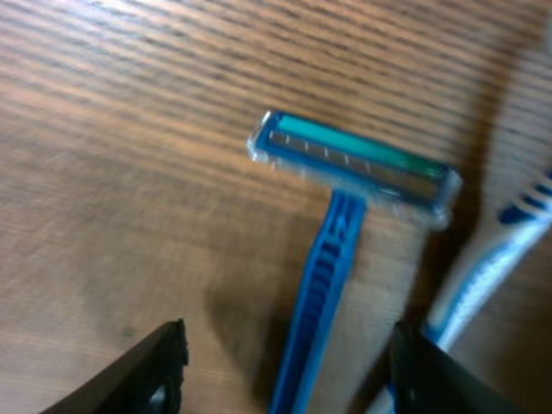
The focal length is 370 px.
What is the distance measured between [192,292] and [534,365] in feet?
0.392

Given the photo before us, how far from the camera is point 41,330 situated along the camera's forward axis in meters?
0.124

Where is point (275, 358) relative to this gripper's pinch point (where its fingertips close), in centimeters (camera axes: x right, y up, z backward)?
(-0.3, -1.7, -3.1)

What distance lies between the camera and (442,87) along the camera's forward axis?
0.088 metres

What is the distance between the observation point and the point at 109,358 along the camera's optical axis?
128mm

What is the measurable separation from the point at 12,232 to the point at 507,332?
156 millimetres

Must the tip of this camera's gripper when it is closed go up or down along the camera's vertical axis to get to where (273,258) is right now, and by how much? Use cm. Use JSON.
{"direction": "up", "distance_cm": 1.9}

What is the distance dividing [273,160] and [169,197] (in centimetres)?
3.0

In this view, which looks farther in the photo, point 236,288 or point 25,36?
point 236,288

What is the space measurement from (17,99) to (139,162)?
32 mm

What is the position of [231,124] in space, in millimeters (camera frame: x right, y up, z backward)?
(-11, 20, -94)

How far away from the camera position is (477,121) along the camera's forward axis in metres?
0.091

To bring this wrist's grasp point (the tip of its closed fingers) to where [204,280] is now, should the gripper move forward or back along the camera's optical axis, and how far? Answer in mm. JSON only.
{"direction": "forward", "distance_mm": 18}

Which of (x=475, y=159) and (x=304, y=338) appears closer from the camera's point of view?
(x=475, y=159)

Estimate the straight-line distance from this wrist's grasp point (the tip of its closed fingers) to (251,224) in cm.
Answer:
3.2

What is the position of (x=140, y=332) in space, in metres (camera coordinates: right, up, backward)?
(-0.044, -0.041, -0.123)

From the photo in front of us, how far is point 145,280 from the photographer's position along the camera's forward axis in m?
0.114

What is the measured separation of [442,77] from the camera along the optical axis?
0.087m

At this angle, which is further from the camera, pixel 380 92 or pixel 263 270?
pixel 263 270

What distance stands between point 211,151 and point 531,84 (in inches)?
3.17

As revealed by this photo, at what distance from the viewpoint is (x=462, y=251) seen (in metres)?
0.105

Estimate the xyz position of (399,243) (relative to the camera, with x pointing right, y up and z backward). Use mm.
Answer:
(36, -10, -106)

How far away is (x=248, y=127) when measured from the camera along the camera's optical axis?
9.4cm

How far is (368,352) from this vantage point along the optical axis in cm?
12.4

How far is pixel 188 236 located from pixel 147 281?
21 millimetres
